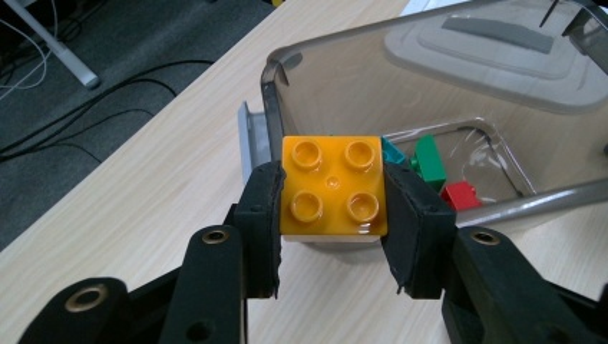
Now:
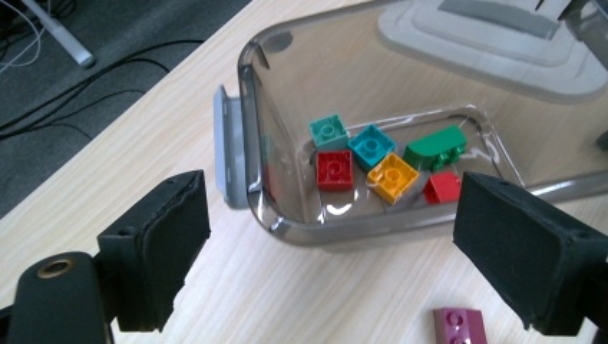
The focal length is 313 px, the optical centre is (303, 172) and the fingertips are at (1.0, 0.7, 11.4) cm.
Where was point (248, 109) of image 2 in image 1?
[273, 123]
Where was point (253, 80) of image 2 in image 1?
[276, 96]
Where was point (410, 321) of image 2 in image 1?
[432, 329]
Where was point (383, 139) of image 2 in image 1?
[393, 151]
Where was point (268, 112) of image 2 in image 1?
[287, 126]
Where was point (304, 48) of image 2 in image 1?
[316, 66]
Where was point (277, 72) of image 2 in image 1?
[293, 89]
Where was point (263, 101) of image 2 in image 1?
[283, 115]
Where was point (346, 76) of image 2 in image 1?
[357, 92]
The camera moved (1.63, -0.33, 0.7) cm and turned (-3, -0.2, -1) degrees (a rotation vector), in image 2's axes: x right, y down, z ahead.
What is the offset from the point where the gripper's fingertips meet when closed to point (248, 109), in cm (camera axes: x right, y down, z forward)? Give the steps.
Match in image 1: (273, 123)
Lens distortion: small
With the camera's turn undone = (273, 123) rotated by (3, 0.2, 1) degrees = (275, 106)
Shift in x = 275 - 248 = 27 px
Pixels from centre = 275 - 303 = -28 px
Depth = (focal length * move right - pixels from centre * move ahead) / shift = (313 * 1.63 - (-28) * 0.7) / 27 = (510.19 - (-19.6)) / 27 = 529.79 / 27 = 19.6 cm
Right of the camera = (x - centre x) * depth / focal length = (248 - 303) * 19.6 / 313 = -3.4 cm
Down from the camera = (y - centre y) * depth / focal length = (109 - 172) * 19.6 / 313 = -3.9 cm
From the fingertips = (right, down, depth) - fingertips = (-3.4, -3.9, 19.6) - (1.0, 0.7, 11.4) = (-4.4, -4.6, 8.2) cm
Is that point where the fingertips would close? no
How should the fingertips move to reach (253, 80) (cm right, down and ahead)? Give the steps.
Match in image 1: (276, 96)
Lens distortion: small
With the camera's turn undone = (276, 96) rotated by (3, 0.2, 1) degrees = (278, 78)
Shift in x = 278 - 253 = 25 px
Pixels from centre = 278 - 303 = -25 px
Depth = (focal length * move right - pixels from centre * move ahead) / shift = (313 * 1.63 - (-25) * 0.7) / 25 = (510.19 - (-17.5)) / 25 = 527.69 / 25 = 21.1 cm
Right of the camera = (x - centre x) * depth / focal length = (253 - 303) * 21.1 / 313 = -3.4 cm
Down from the camera = (y - centre y) * depth / focal length = (80 - 172) * 21.1 / 313 = -6.2 cm
From the fingertips = (right, down, depth) - fingertips = (-3.4, -6.2, 21.1) - (1.0, 0.7, 11.4) = (-4.4, -6.9, 9.7) cm
Is that point where the fingertips would close? no
